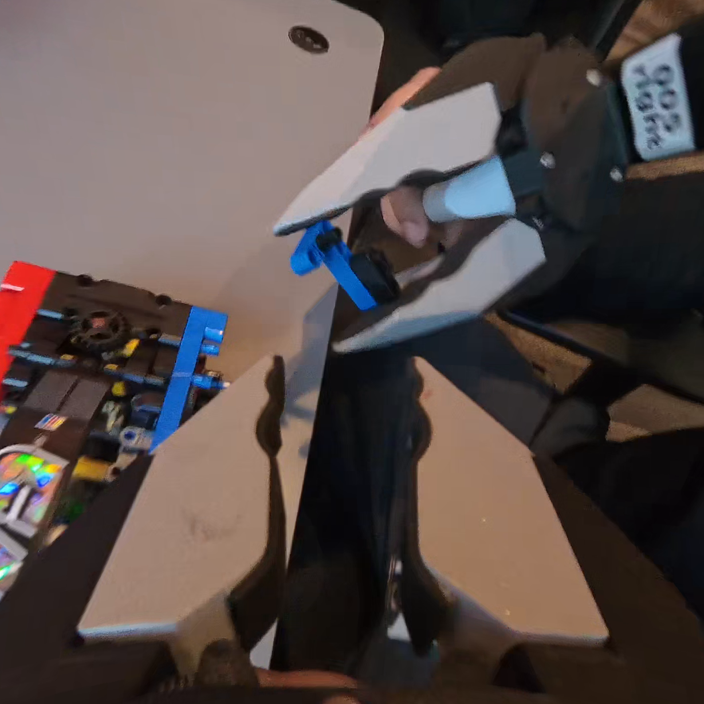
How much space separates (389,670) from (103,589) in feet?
1.092

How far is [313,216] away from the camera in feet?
0.546

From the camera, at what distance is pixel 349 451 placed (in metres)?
0.423

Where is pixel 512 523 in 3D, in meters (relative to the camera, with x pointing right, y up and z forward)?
(0.027, -0.030, 0.076)

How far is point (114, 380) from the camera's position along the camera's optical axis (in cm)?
18.0

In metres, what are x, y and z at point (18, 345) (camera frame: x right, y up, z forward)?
(-0.128, 0.001, 0.177)

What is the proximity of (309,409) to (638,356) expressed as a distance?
0.929ft

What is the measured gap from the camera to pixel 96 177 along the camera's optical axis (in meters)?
0.288

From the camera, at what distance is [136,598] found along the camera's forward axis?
6.3 centimetres

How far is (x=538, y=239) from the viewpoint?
0.674 ft

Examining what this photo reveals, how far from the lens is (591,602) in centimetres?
6.3

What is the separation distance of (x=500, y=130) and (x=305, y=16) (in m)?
0.331

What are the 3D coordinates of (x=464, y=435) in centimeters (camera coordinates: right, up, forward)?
(2.4, -1.9, 9.8)

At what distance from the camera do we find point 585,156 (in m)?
0.208

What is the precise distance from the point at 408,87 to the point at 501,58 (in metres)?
0.042

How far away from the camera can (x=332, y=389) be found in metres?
0.324

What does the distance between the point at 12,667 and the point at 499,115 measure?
219mm
